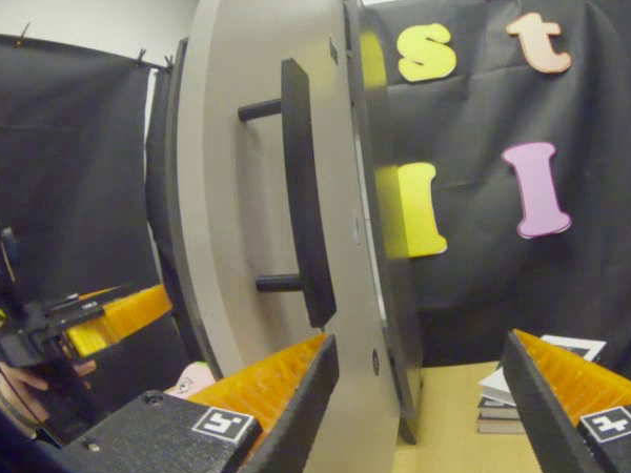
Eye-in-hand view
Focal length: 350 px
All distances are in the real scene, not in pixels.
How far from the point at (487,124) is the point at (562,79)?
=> about 34.6 centimeters
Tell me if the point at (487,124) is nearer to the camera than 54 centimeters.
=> no
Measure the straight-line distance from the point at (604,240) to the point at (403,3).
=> about 126.1 centimeters
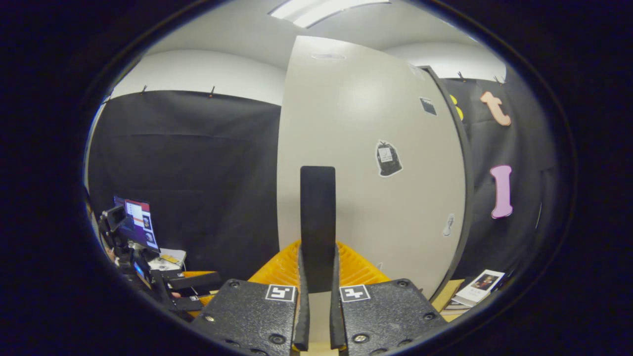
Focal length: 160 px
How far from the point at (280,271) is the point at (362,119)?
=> about 19.4 centimeters
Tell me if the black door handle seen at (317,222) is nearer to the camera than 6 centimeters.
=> no
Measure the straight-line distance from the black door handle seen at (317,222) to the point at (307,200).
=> about 2.2 centimeters
